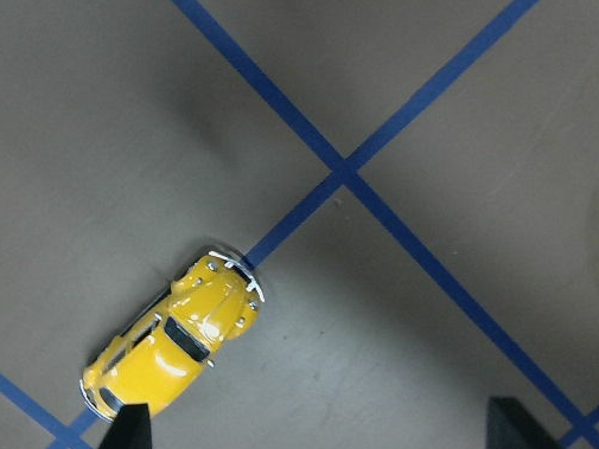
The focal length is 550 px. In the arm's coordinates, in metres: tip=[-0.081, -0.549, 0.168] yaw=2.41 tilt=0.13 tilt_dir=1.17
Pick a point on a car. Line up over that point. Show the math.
Car: at (155, 358)
Spot straight below the gripper: (280, 250)
Error right in the picture: about -0.068 m
Error up in the picture: about -0.047 m
Picture right, in the arm's axes = (cos(yaw), sin(yaw)) = (cos(2.41), sin(2.41)) = (-0.744, 0.668)
Picture up, in the arm's axes = (-sin(yaw), cos(yaw)) = (-0.668, -0.744)
Move = error right * picture right + error up * picture up = -0.068 * (-0.744, 0.668) + (-0.047) * (-0.668, -0.744) = (0.082, -0.010) m
Target = tip + move = (-0.081, -0.549) + (0.082, -0.010) = (0.001, -0.559) m
Distance to move = sqrt(0.082^2 + (-0.010)^2) = 0.083 m
Lined up before the move (within 0.02 m)? 0.083 >= 0.02, so no
